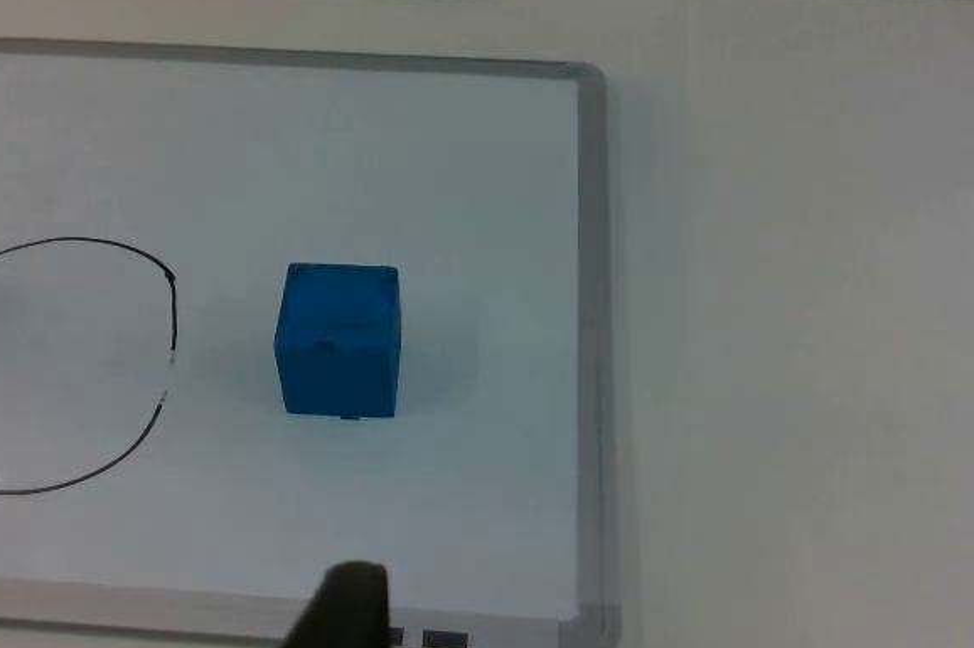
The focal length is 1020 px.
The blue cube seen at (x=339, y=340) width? 5.3 centimeters
